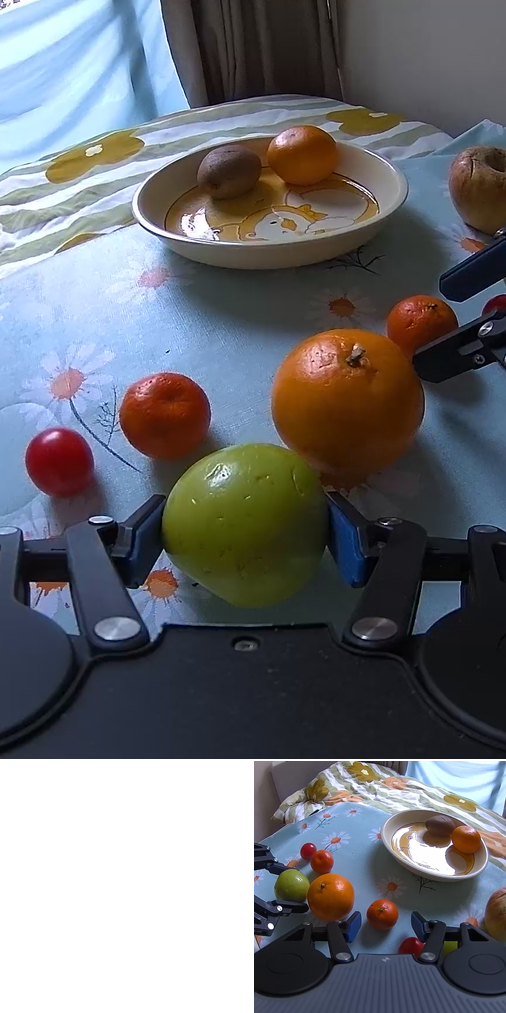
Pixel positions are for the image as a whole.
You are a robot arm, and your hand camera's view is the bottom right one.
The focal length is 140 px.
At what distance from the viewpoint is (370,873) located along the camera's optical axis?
0.720ft

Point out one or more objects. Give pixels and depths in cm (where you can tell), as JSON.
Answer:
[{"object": "small mandarin", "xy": [382, 914], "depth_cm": 15.1}, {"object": "green fruit", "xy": [449, 947]}, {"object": "daisy tablecloth", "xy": [364, 869], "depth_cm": 22.5}, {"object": "flowered quilt", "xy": [364, 786], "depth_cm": 91.1}]

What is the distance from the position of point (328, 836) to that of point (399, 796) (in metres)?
0.771

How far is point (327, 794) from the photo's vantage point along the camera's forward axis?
2.658 feet

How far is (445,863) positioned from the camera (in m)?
0.219

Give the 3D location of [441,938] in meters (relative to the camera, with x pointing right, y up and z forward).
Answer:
(0.035, -0.029, 0.073)

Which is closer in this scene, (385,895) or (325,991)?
(325,991)

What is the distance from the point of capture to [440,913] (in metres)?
0.178

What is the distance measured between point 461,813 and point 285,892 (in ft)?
3.022

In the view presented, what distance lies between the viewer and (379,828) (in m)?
0.291

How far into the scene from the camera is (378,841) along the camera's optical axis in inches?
10.44

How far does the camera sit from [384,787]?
0.937 meters

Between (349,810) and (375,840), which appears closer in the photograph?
(375,840)

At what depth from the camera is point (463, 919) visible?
0.555ft

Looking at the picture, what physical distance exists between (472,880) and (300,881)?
25.8 cm

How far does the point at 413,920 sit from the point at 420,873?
81mm

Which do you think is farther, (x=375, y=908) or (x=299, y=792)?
(x=299, y=792)

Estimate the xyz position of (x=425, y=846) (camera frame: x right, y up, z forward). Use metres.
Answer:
(0.082, 0.072, 0.243)
